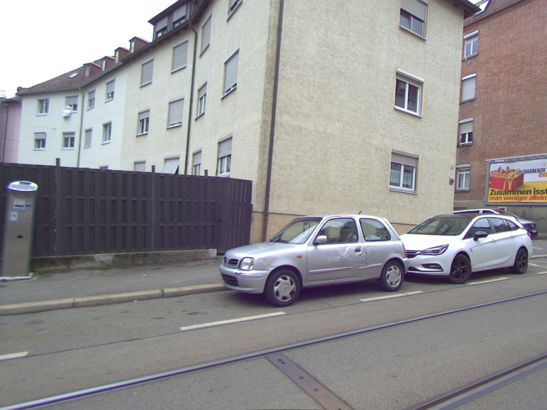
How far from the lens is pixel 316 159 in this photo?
1015 centimetres

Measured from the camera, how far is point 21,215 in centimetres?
648

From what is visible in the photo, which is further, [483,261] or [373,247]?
[483,261]

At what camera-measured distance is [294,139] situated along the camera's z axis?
9.76 metres

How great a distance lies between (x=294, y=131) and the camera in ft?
32.0

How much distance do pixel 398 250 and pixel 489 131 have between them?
21.3 metres

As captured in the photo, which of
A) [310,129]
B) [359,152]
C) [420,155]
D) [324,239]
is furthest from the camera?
[420,155]

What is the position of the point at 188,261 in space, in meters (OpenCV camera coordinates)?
(-1.97, 1.27, 7.87)

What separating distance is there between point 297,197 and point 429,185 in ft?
19.9

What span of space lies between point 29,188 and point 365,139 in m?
9.10

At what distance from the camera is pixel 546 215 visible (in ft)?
63.2

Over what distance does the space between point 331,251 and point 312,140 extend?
5194mm

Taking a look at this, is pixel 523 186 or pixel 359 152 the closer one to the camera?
pixel 359 152

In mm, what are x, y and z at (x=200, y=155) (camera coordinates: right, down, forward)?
(-2952, -1924, 13832)

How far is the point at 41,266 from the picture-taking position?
275 inches

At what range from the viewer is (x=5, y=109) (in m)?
40.0

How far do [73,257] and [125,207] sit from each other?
143 centimetres

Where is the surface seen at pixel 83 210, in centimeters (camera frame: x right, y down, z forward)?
(-407, 11, 739)

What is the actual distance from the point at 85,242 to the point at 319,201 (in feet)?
20.3

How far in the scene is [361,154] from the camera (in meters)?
11.0

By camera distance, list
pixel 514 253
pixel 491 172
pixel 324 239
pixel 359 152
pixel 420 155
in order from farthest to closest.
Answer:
1. pixel 491 172
2. pixel 420 155
3. pixel 359 152
4. pixel 514 253
5. pixel 324 239

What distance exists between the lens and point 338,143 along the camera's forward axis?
1056 centimetres

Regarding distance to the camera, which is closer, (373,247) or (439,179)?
(373,247)
